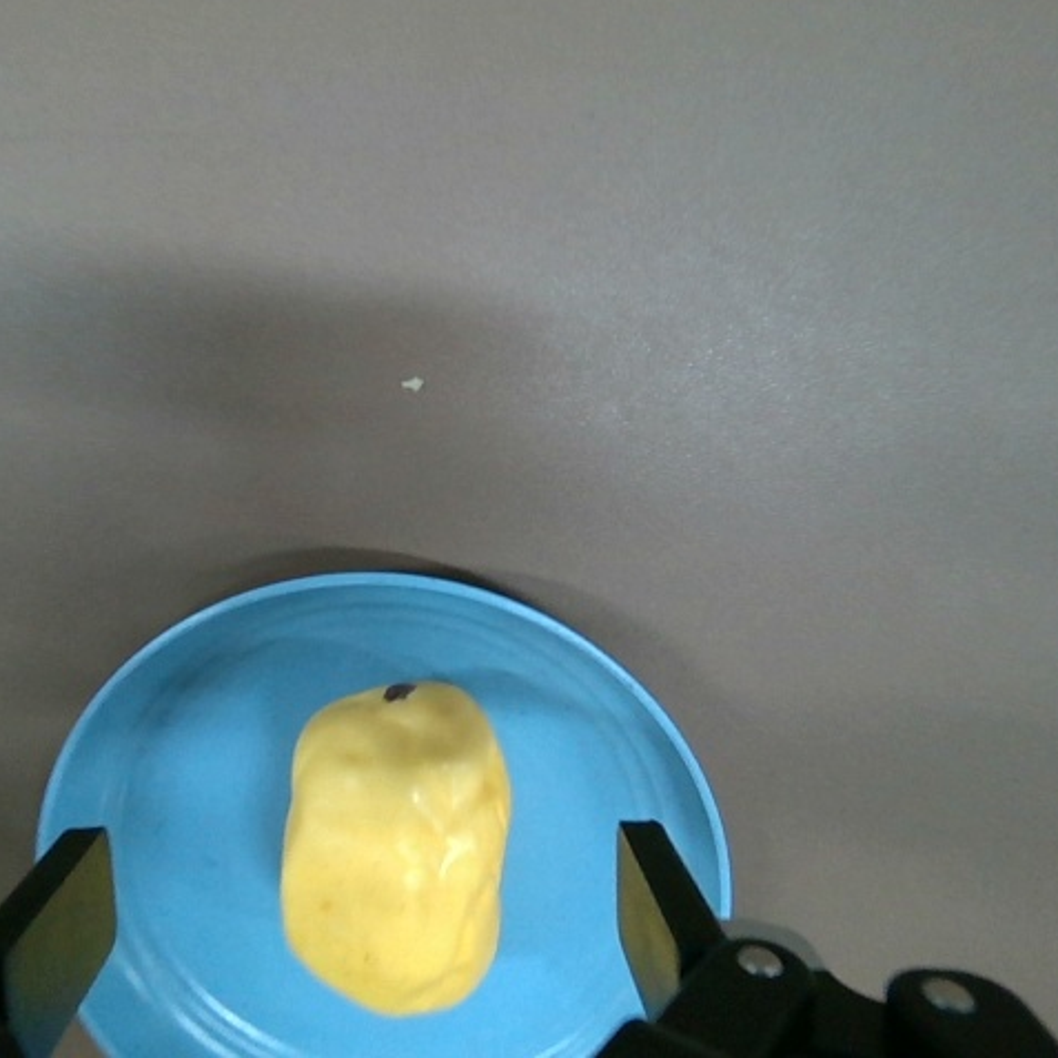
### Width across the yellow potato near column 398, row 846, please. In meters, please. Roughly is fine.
Around 0.06m, I'd say.

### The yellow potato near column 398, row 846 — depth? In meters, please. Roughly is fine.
I'd estimate 0.21m.

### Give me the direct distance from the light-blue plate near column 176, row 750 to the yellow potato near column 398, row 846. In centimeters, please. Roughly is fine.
That's roughly 8cm.

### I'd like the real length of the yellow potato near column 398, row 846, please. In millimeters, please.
I'd say 84mm.

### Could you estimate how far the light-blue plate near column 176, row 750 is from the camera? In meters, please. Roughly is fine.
It's roughly 0.26m from the lens.

